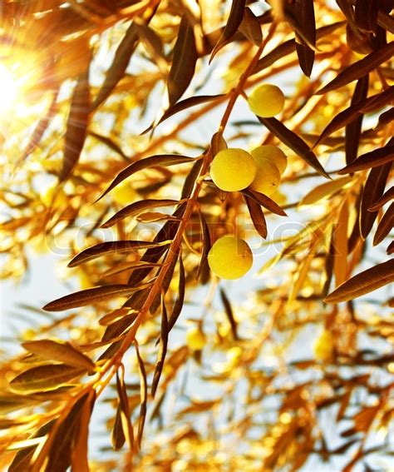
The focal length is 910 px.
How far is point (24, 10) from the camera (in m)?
0.376
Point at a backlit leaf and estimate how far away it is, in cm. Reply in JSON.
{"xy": [76, 126], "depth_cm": 43.0}
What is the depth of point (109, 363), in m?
0.366
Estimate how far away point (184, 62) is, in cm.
40.0
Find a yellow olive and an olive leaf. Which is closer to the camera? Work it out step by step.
Yellow olive: at (230, 257), depth ≈ 35.4 cm
Olive leaf: at (182, 62), depth ≈ 40.1 cm
Depths: 35.4 < 40.1
Closer to the camera: yellow olive
